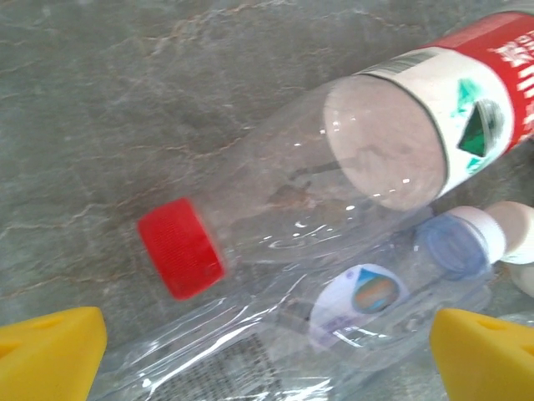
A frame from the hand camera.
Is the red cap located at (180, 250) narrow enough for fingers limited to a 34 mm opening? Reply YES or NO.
YES
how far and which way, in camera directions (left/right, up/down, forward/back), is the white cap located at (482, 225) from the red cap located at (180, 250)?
Right: 127 mm, up: 3 mm, forward: 54 mm
